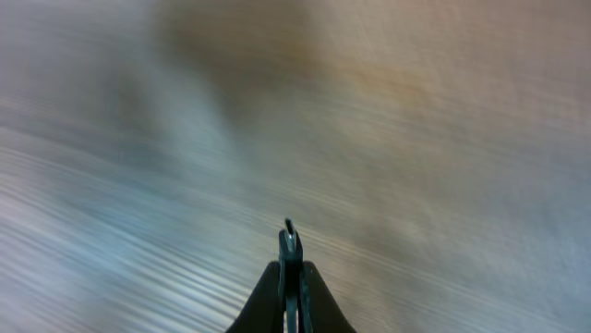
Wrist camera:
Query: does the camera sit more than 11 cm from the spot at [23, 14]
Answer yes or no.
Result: yes
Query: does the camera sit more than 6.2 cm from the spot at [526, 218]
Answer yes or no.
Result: yes
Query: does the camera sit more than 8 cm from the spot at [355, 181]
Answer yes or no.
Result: yes
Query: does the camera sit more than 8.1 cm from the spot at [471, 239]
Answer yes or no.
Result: yes
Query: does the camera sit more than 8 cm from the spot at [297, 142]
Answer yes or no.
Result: yes
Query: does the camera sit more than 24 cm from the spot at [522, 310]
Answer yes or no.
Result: no
